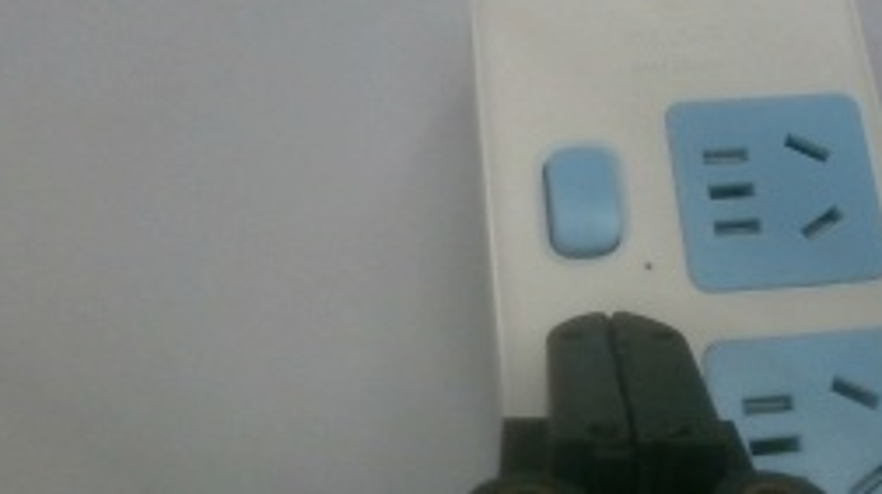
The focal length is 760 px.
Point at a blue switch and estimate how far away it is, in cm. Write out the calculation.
Location: (582, 173)
Endpoints: (582, 148), (582, 257)
Size in the image = 257 - 148 = 109 px
Physical size ≈ 1.9 cm
Depth = focal length * physical size / size in the image = 760 * 1.9 / 109 = 13.2 cm
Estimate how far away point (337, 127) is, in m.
0.16
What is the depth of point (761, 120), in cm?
13.2
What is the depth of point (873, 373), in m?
0.12
